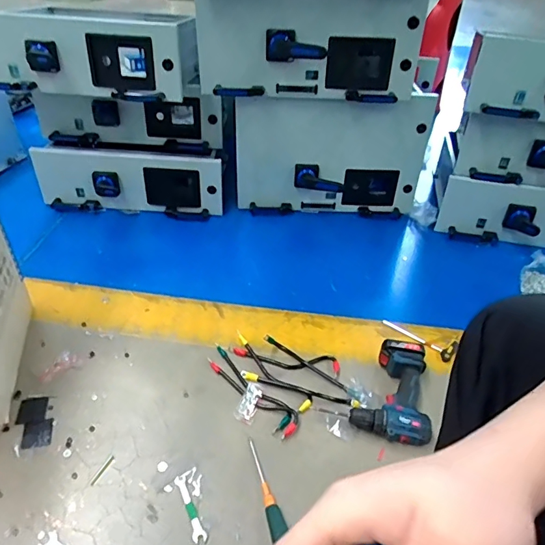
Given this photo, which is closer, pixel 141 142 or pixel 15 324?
pixel 15 324

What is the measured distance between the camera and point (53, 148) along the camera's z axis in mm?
1413

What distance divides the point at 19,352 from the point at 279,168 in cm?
87.3

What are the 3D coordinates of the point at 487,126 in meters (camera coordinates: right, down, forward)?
(0.581, -0.394, 1.233)

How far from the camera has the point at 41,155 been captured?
55.25 inches

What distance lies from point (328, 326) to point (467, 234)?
1.985 feet

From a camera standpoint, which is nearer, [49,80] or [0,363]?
[0,363]

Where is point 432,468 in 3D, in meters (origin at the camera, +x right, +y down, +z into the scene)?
(0.077, 0.095, 0.220)

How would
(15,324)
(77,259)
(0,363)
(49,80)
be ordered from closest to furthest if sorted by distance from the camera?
(0,363)
(15,324)
(49,80)
(77,259)

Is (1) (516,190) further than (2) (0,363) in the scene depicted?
Yes

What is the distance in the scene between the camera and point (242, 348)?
1.041m

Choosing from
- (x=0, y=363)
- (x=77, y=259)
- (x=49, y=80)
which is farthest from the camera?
(x=77, y=259)

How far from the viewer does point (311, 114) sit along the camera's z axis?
1.319m

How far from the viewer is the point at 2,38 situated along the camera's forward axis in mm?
1184

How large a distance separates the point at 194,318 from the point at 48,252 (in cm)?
56.9

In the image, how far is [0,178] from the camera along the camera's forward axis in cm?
169.2

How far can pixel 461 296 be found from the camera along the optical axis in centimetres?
140.9

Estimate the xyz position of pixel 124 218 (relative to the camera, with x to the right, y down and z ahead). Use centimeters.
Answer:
(-47.7, -17.5, 147.3)

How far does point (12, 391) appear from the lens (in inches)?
36.77

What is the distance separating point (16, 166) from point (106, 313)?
0.962 meters

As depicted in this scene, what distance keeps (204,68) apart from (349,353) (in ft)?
2.881

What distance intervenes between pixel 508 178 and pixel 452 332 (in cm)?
53.4

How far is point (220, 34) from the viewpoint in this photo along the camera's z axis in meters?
1.211
